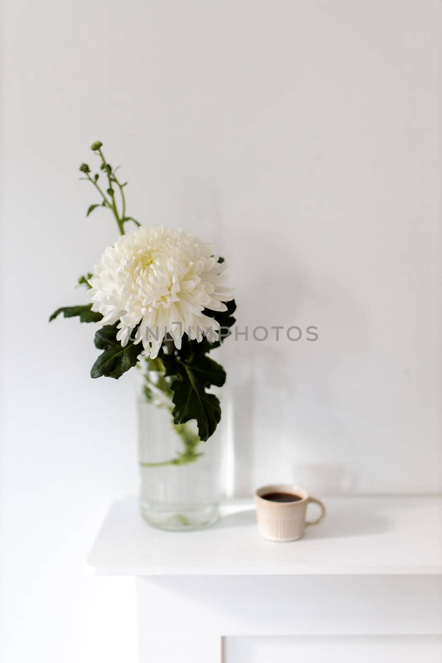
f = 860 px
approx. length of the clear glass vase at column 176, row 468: 213 mm
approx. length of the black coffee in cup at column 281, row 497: 55 mm
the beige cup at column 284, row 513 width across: 90 mm
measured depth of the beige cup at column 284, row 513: 1110 mm
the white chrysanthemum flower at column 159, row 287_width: 173 mm
